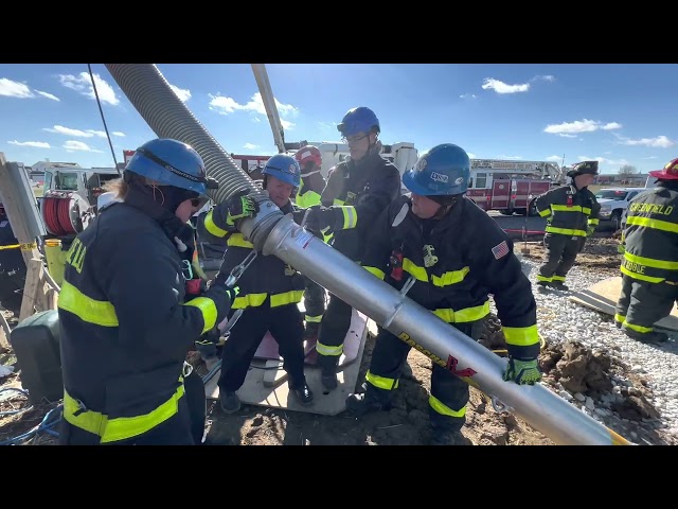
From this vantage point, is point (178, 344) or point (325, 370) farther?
point (325, 370)

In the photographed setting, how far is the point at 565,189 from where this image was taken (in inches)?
268

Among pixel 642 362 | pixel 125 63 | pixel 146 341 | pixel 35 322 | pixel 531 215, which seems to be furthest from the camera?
pixel 531 215

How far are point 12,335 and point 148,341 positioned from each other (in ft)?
7.85

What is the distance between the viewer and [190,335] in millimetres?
1502

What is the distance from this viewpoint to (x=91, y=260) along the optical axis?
1448 millimetres

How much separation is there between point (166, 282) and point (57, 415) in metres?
2.73

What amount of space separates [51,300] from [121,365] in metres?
3.88

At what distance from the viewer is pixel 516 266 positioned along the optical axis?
2.24m

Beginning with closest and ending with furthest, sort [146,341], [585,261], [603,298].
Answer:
[146,341], [603,298], [585,261]

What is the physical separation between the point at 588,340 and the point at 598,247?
8.95m

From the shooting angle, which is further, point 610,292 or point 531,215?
point 531,215

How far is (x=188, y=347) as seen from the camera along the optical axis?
155 cm

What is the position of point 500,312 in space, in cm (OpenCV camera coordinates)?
(113, 41, 234)

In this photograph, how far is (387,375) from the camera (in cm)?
292

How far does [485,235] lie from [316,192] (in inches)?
129

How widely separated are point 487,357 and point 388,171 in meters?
1.98

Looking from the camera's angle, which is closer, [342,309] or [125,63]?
[125,63]

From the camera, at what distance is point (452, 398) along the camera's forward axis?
2695 mm

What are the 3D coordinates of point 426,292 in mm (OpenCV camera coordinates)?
(655, 282, 2496)

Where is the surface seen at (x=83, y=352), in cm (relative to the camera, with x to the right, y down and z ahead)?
(-118, 45, 153)

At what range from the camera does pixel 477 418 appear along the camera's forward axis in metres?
3.25

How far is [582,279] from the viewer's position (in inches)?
315
